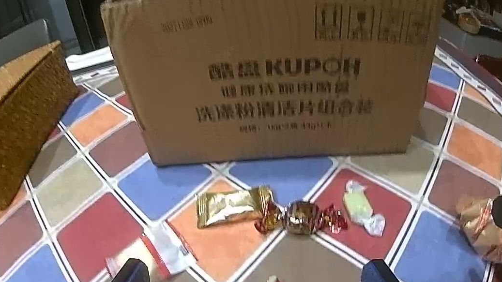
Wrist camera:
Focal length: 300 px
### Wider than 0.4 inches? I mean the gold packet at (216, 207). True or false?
True

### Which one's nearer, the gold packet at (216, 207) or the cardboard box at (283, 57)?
The cardboard box

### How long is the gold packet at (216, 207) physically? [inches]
2.1 inches

